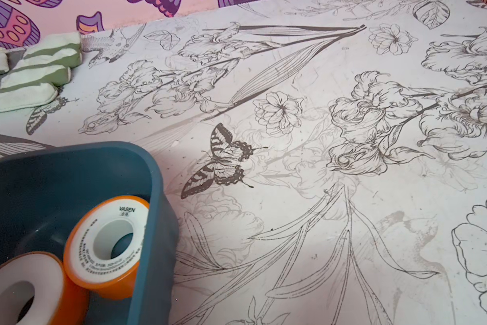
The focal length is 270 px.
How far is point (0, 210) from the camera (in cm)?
21.1
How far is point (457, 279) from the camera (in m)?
0.187
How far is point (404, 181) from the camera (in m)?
0.232
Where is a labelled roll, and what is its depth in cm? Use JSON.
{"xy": [106, 274], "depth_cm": 18.5}
